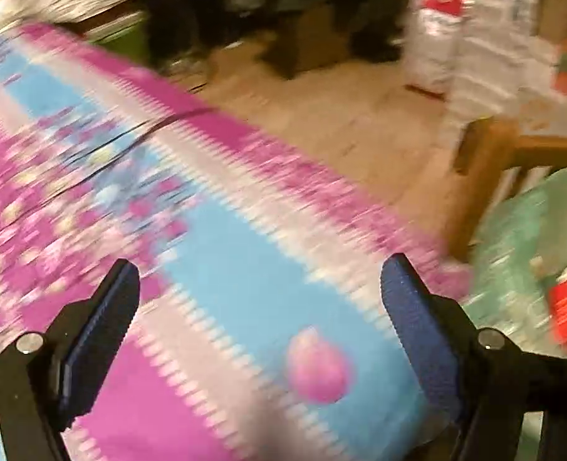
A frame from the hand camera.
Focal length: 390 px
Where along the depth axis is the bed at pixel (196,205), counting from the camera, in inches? 11.7
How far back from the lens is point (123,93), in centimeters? 40.1
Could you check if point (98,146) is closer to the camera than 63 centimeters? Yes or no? Yes.
